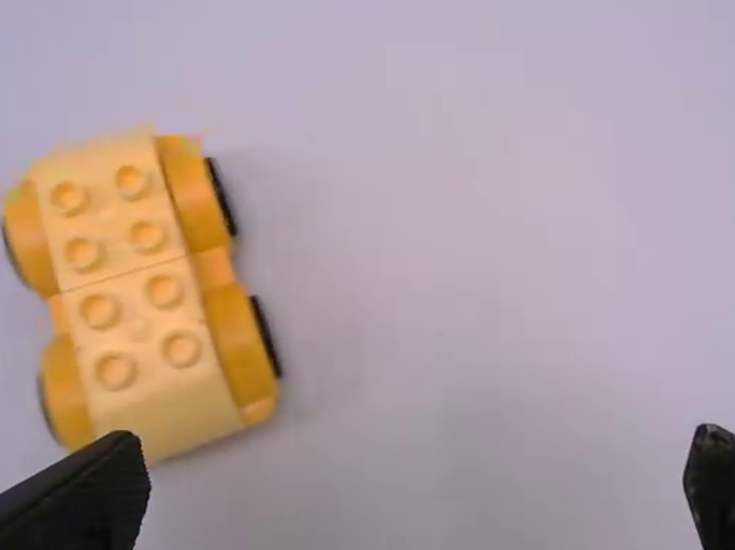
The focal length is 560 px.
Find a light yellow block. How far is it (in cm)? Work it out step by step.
Position in the image: (112, 226)
Opposite edges: (43, 225), (167, 191)
Apparent size = sqrt((167 - 43)**2 + (225 - 191)**2) = 129 px
Physical size ~ 3.2 cm
Distance from the camera = focal length * physical size / apparent size = 560 * 3.2 / 129 = 13.9 cm
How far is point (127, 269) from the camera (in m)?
0.146
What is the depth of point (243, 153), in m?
0.203
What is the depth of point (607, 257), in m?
0.217
